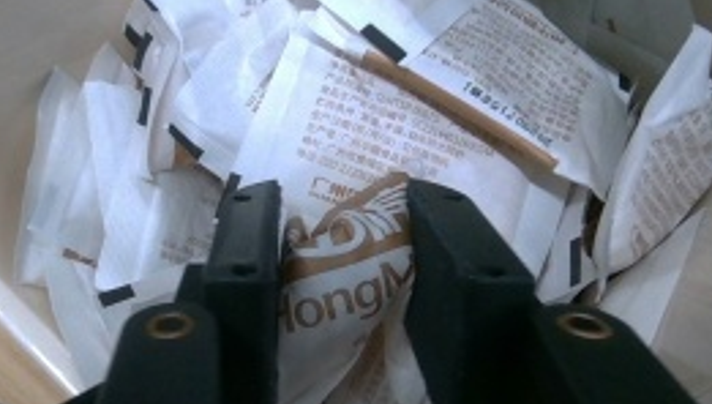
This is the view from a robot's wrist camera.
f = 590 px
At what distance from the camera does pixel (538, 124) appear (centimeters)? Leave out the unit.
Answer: 12
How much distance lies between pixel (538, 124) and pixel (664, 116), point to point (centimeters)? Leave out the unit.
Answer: 2
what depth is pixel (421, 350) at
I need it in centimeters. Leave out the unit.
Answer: 9
